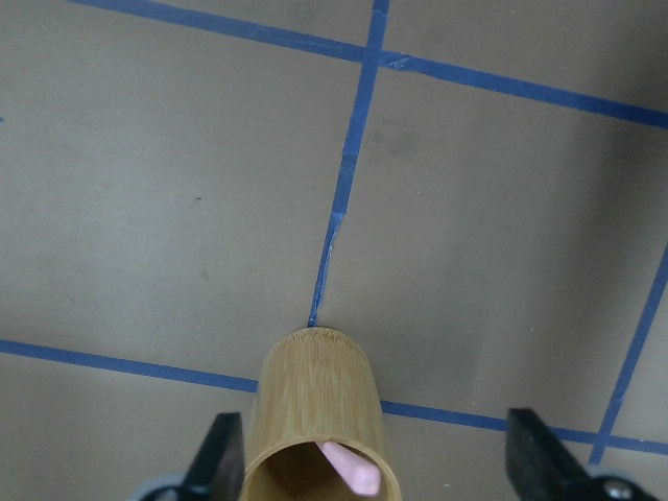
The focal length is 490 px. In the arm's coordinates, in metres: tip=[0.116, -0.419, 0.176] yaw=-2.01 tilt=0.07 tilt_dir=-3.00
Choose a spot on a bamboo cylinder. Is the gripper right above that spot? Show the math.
Bamboo cylinder: pixel (316, 396)
Going straight down, the gripper lands at: (343, 288)
Gap right in the picture: about -0.019 m
Gap up in the picture: about -0.034 m
Picture right, in the arm's axes = (cos(yaw), sin(yaw)) = (cos(-2.01), sin(-2.01)) = (-0.425, -0.905)
Picture up, in the arm's axes = (-sin(yaw), cos(yaw)) = (0.905, -0.425)
Move = gap right * picture right + gap up * picture up = -0.019 * (-0.425, -0.905) + (-0.034) * (0.905, -0.425) = (-0.023, 0.032) m
Target = tip + move = (0.116, -0.419) + (-0.023, 0.032) = (0.093, -0.387) m
Distance to move = sqrt((-0.023)^2 + 0.032^2) = 0.039 m
Lined up (within 0.02 m)? 0.039 >= 0.02, so no
